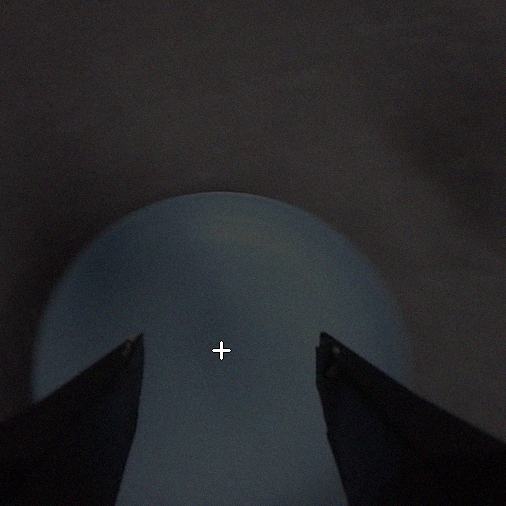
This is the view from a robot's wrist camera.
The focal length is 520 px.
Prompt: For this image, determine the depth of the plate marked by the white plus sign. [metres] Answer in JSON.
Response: {"value_m": 0.298}

